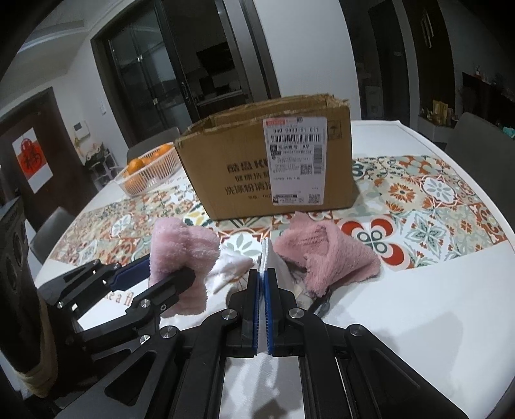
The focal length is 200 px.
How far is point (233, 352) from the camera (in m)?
0.068
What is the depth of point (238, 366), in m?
0.153
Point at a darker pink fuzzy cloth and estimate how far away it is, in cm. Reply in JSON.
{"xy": [330, 255], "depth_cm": 16.8}
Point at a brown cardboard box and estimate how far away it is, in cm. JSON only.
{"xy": [220, 149], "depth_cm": 23.4}
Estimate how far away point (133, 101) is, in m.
1.355
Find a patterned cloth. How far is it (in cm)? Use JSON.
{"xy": [414, 211], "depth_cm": 23.3}
